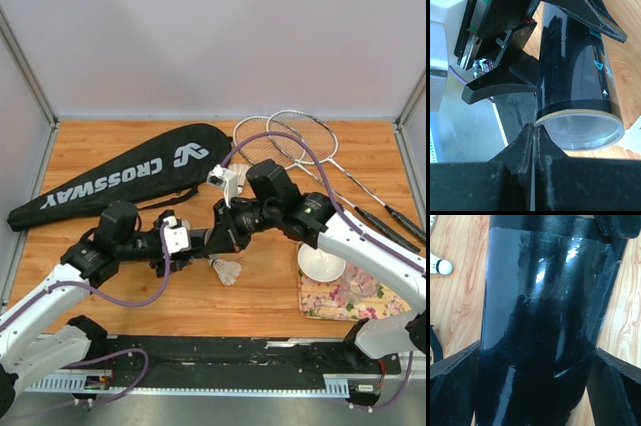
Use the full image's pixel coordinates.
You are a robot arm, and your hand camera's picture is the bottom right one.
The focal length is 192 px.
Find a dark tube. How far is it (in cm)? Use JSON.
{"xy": [543, 324], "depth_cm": 7.8}
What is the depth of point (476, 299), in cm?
34.8
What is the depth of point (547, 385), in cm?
8.7
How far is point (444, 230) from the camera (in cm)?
40.7
